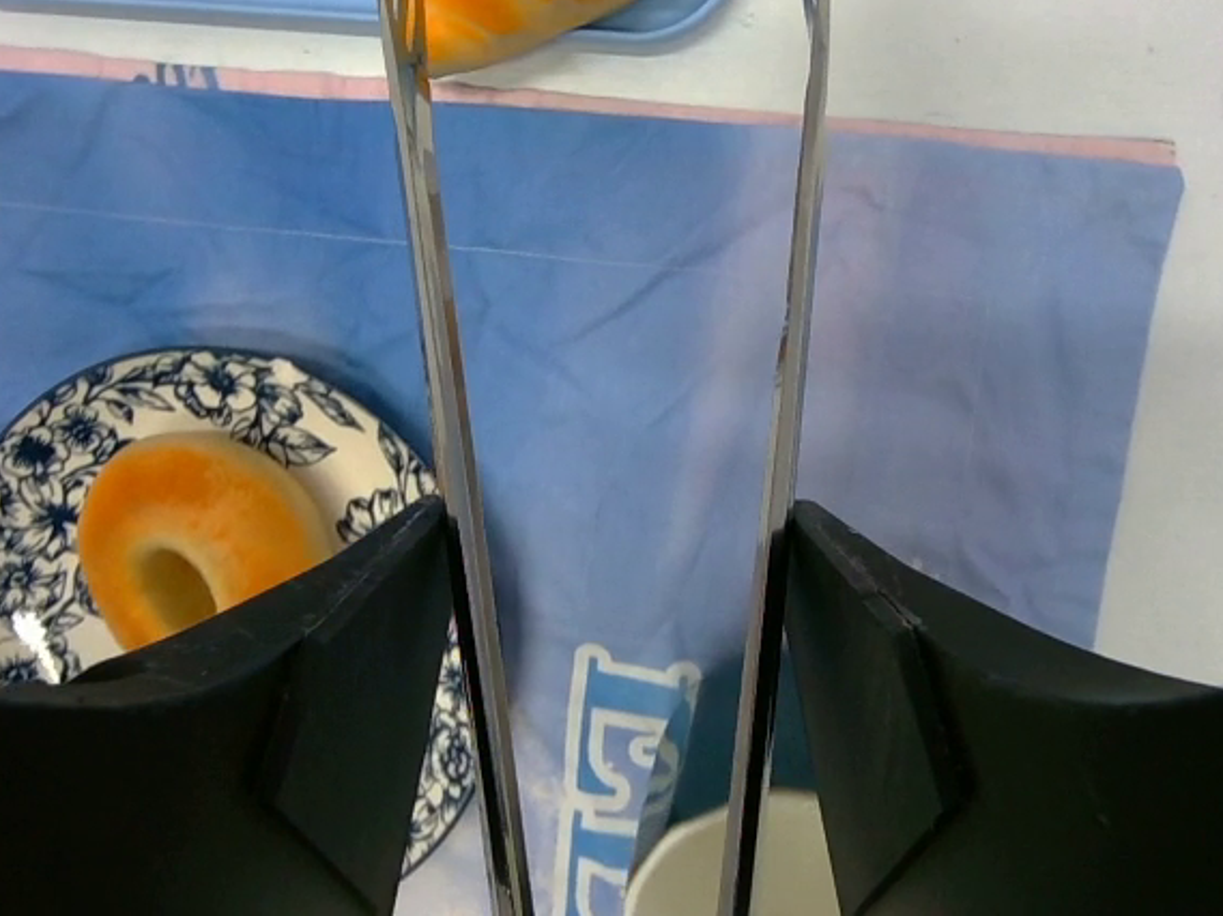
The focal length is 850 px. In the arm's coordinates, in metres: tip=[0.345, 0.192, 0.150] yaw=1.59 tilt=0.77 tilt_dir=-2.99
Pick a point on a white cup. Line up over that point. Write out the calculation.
White cup: at (675, 882)
Where the gripper would land: (671, 416)
Offset right in the picture ≈ 0.008 m
Offset up in the picture ≈ -0.099 m
Picture right, in the arm's axes = (cos(yaw), sin(yaw)) = (cos(1.59), sin(1.59)) = (-0.019, 1.000)
Picture up, in the arm's axes = (-sin(yaw), cos(yaw)) = (-1.000, -0.019)
Move = offset right · picture right + offset up · picture up = 0.008 · (-0.019, 1.000) + (-0.099) · (-1.000, -0.019) = (0.099, 0.010) m
Goal = tip + move = (0.345, 0.192) + (0.099, 0.010) = (0.444, 0.202) m
Distance to move = √(0.099² + 0.010²) = 0.100 m
Lined up before moving (within 0.02 m)? 0.100 ≥ 0.02, so no
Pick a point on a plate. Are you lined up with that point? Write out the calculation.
Plate: at (22, 620)
Where the gripper would land: (671, 416)
Offset right in the picture ≈ -0.249 m
Offset up in the picture ≈ -0.080 m
Picture right, in the arm's axes = (cos(yaw), sin(yaw)) = (cos(1.59), sin(1.59)) = (-0.019, 1.000)
Picture up, in the arm's axes = (-sin(yaw), cos(yaw)) = (-1.000, -0.019)
Move = offset right · picture right + offset up · picture up = -0.249 · (-0.019, 1.000) + (-0.080) · (-1.000, -0.019) = (0.085, -0.247) m
Goal = tip + move = (0.345, 0.192) + (0.085, -0.247) = (0.430, -0.055) m
Distance to move = √(0.085² + (-0.247)²) = 0.261 m
Lined up (within 0.02 m)? 0.261 ≥ 0.02, so no
